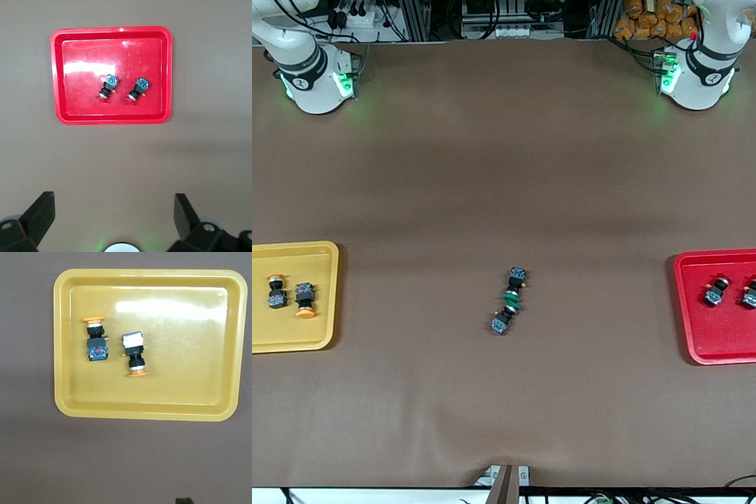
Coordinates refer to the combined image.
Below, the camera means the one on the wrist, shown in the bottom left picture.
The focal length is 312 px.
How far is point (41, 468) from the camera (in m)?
0.629
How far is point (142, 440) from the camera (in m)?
0.604
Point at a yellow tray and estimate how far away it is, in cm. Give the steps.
Position in the image: (192, 385)
Endpoints: (54, 343), (243, 346)
Span in the image = √((243 − 54)² + (346 − 343)²) = 189 px
Real span ≈ 33.4 cm
Depth = focal length × real span ÷ span in the image = 312 × 33.4 ÷ 189 = 55.1 cm
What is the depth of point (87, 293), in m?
0.570
